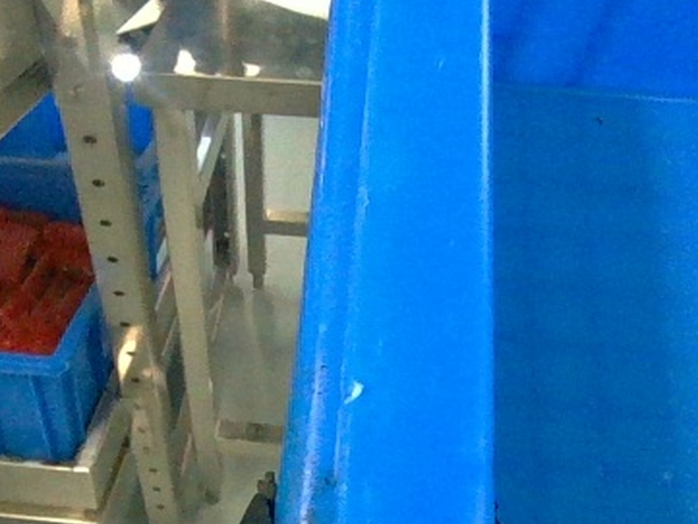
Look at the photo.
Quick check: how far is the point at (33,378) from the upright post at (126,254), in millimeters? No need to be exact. 173mm.
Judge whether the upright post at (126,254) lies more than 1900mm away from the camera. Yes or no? No.
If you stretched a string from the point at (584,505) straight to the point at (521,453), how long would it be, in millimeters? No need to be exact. 24mm.
